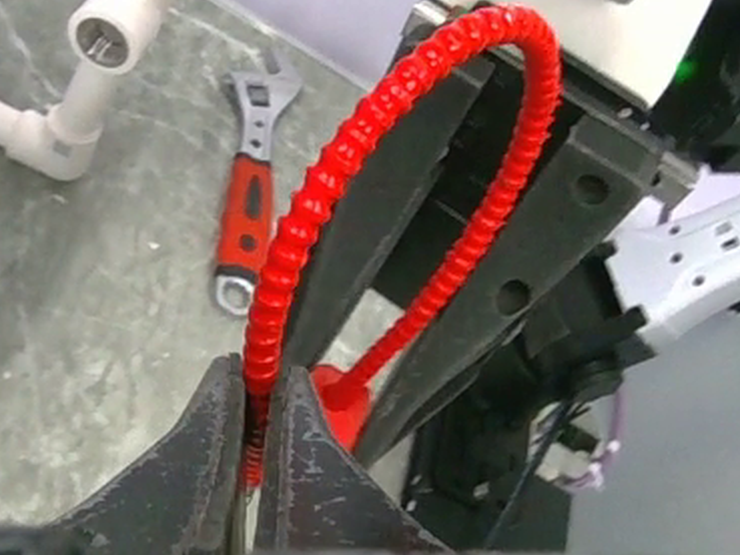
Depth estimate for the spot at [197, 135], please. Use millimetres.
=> 634mm
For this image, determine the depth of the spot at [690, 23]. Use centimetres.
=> 20.1cm
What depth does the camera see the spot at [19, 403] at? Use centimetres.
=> 46.5cm
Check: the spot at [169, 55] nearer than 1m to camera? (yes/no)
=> Yes
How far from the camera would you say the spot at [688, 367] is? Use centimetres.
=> 79.1cm
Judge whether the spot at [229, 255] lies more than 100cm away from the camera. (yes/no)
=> No
